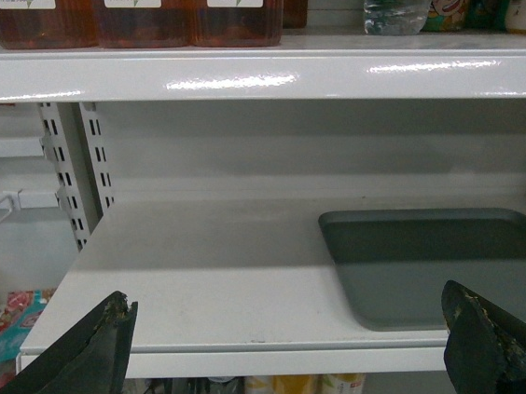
The red-lidded jar at <33, 16> is positioned to the gripper's left.
Viewed through the wrist-mounted camera, the shelf lip at <341, 65> is displaced vertically from the gripper's boresight by 0.029 meters up.
The shelf lip at <341, 65> lies ahead of the gripper tips, along the gripper axis, by 0.185 meters.
The forward offset of the red-lidded jar at <33, 16> from the gripper's fingertips along the approach axis is 0.231 meters.
